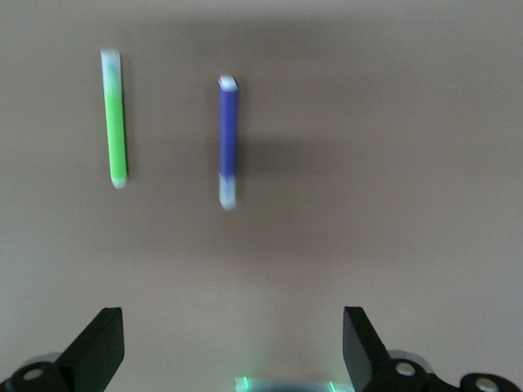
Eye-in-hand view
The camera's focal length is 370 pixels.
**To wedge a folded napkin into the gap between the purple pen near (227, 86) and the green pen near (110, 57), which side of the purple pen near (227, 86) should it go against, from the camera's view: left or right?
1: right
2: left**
2

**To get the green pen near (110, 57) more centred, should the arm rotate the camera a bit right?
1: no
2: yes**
1

